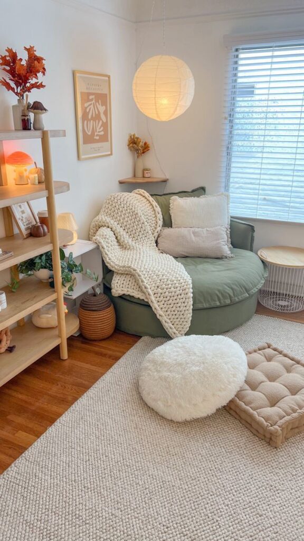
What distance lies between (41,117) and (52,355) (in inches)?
57.9

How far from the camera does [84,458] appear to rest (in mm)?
1860

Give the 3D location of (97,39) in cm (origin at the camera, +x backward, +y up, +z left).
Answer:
(-304, 172, 40)

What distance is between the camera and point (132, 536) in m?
1.51

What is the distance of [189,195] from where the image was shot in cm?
355

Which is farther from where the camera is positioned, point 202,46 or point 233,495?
point 202,46

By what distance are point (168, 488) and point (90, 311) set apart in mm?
1331

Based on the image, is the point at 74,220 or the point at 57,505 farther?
the point at 74,220

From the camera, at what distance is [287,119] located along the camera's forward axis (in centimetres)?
325

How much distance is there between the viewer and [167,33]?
3.48 m

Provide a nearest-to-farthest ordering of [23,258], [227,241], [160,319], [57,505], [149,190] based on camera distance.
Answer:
[57,505]
[23,258]
[160,319]
[227,241]
[149,190]

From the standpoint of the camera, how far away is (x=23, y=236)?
2.37m

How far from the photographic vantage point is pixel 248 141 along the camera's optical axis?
345 cm

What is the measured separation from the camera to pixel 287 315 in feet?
10.7

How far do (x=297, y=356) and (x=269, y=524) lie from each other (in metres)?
1.23

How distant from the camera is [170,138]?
12.2 feet

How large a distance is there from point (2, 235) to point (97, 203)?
1062 mm

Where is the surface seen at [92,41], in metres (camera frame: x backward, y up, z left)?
(-2.97, 1.67, 0.44)

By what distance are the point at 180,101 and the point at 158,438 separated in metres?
1.95

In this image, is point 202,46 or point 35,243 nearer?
point 35,243

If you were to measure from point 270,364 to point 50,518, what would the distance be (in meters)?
1.32

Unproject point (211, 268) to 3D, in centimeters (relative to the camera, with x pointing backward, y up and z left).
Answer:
(-299, 1, -44)

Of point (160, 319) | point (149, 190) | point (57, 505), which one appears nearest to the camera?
point (57, 505)
